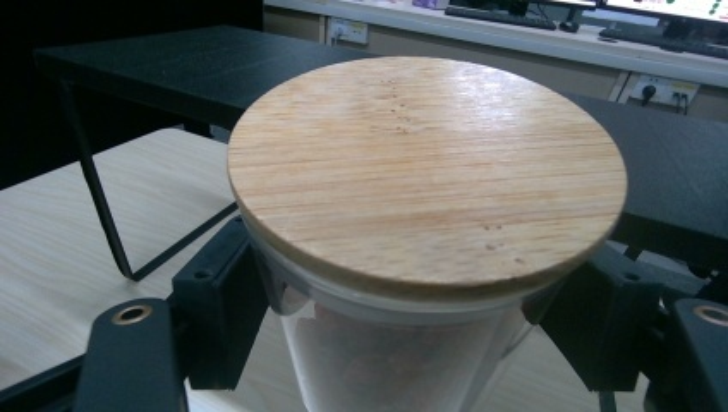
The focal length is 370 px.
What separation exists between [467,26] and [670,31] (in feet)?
2.669

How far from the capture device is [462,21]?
4.700 feet

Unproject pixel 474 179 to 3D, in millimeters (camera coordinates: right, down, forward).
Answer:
(19, -4, 63)

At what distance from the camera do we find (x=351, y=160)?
6.6 cm

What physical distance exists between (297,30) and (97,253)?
1.525m

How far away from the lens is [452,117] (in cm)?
7.7

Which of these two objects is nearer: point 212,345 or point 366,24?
point 212,345

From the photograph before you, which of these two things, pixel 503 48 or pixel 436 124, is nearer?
pixel 436 124

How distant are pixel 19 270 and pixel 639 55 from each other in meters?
1.620

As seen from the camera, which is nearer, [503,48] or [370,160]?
[370,160]

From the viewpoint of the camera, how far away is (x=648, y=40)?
1.353 m

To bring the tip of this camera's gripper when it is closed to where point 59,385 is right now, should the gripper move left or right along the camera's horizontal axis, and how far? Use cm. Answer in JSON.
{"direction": "left", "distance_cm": 5.6}

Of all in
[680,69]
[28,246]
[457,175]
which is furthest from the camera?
[680,69]

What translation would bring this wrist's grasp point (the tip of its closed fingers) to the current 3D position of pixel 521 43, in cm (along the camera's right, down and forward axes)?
(55.6, -58.7, 121.7)

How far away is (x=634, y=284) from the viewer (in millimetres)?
67

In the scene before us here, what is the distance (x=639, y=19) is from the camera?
4.945 feet

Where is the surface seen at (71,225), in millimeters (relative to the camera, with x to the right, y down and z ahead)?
(-323, 22, 410)

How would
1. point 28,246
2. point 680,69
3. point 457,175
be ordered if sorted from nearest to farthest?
point 457,175, point 28,246, point 680,69

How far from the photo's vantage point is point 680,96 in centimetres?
122.4

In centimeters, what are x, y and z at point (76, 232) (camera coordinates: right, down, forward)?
(-31.2, 2.9, 40.2)

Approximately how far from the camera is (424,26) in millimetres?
1430

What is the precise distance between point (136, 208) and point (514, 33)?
1.373 m

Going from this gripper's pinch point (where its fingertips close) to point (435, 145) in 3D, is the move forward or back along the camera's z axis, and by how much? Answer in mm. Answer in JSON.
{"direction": "back", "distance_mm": 43}

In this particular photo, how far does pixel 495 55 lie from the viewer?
4.580ft

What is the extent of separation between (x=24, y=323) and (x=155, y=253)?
0.112 m

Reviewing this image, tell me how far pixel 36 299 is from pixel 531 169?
421mm

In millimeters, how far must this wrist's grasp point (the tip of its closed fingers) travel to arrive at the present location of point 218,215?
380
